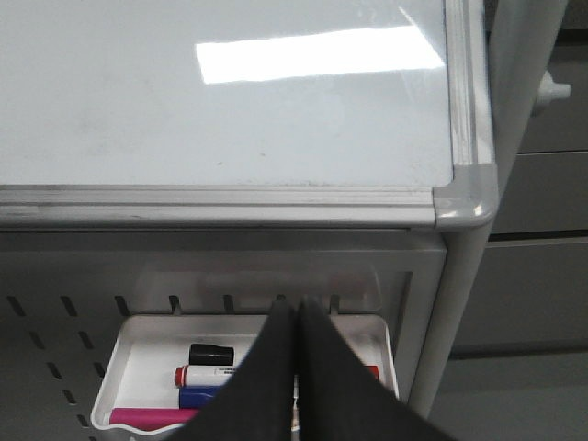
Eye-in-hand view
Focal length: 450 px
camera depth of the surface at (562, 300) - 97 centimetres
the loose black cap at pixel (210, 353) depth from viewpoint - 34 centimetres
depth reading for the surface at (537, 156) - 74 centimetres
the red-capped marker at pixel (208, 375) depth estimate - 33 centimetres
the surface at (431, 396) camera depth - 38 centimetres
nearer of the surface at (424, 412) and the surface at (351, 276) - the surface at (351, 276)
